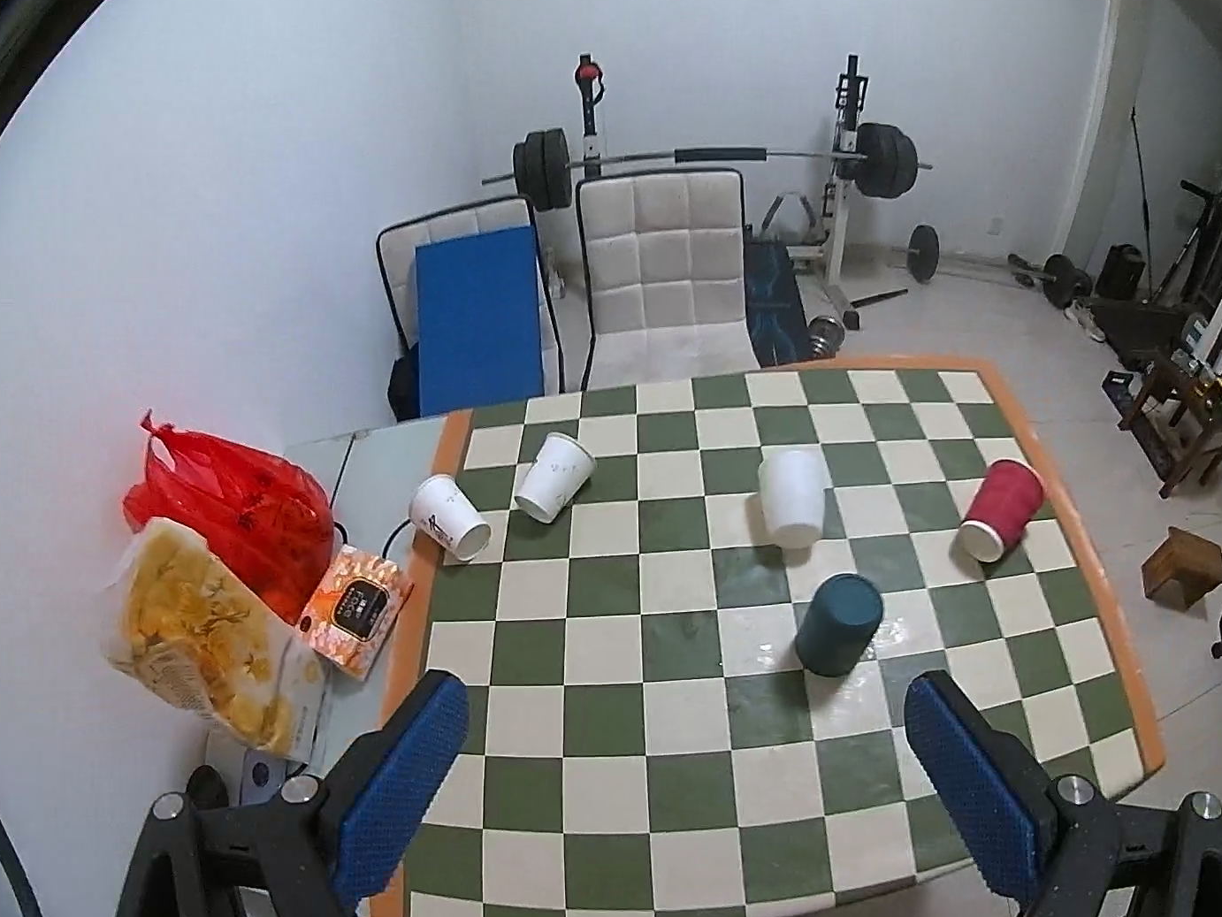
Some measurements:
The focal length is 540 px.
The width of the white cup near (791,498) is 7.0 centimeters.
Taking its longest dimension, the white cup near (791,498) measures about 11.0 centimeters.
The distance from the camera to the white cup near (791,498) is 56.9 centimeters.
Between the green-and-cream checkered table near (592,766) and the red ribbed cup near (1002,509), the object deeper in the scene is the red ribbed cup.
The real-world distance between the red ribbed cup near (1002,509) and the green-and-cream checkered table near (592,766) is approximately 51.6 centimeters.
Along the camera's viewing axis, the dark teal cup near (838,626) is 44.1 centimeters out.
